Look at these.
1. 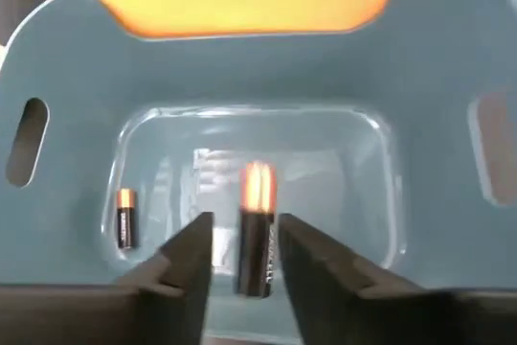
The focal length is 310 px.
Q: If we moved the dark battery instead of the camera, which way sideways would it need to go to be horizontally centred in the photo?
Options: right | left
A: right
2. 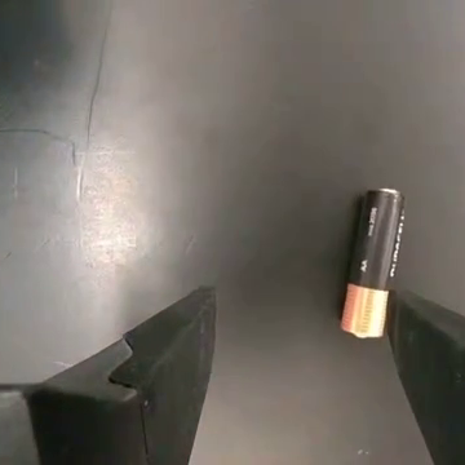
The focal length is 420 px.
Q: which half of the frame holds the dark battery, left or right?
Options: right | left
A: right
